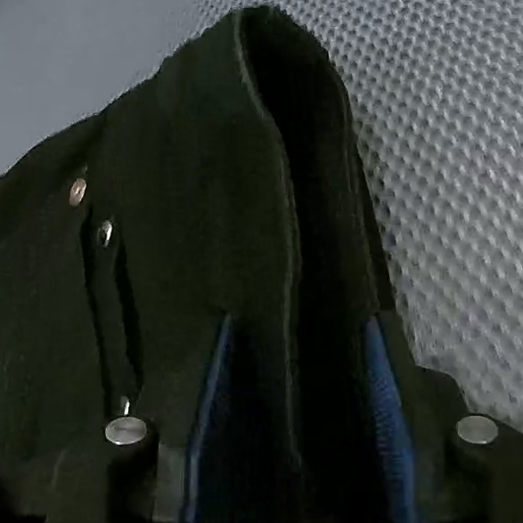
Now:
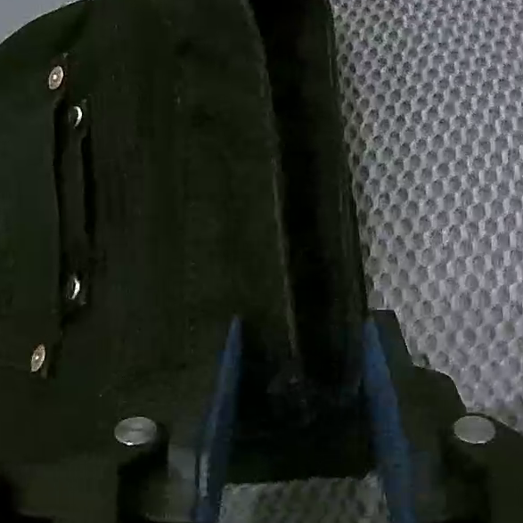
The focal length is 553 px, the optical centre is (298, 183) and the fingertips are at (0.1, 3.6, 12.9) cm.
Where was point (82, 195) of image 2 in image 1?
[120, 318]
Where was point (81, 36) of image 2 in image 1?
[98, 149]
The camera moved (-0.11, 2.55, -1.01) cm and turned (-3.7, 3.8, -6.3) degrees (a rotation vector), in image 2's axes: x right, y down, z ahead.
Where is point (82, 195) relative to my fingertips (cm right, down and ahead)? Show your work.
In image 1: (120, 318)
Lens distortion: too large to triangulate
Estimated depth ≈ 18.2 cm
Right of the camera ≈ -7.5 cm
Down from the camera ≈ 0.4 cm
Offset = (right, down, depth) − fingertips = (-7.5, 0.4, 18.2) − (0.1, 3.6, 12.9) = (-7.6, -3.2, 5.3) cm
Would closing now pinch that exact spot? no
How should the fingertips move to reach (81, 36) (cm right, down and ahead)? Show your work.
In image 1: (98, 149)
Lens distortion: too large to triangulate
Estimated depth ≈ 19.8 cm
Right of the camera ≈ -8.5 cm
Down from the camera ≈ -5.7 cm
Offset = (right, down, depth) − fingertips = (-8.5, -5.7, 19.8) − (0.1, 3.6, 12.9) = (-8.6, -9.3, 6.9) cm
Would closing now pinch that exact spot? no
